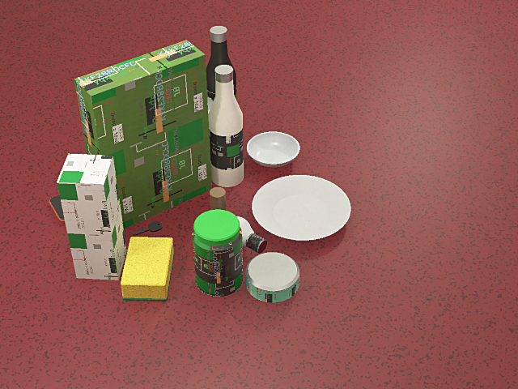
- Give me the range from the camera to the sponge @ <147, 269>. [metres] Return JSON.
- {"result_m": 1.31}
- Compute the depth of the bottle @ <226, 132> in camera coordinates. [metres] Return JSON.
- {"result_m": 1.44}
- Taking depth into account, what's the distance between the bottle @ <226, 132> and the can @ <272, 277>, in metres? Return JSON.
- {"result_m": 0.29}
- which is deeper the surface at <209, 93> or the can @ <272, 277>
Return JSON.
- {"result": "surface at <209, 93>"}
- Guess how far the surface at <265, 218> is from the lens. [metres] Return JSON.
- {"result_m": 1.44}
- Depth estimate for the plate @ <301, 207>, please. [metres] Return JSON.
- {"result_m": 1.47}
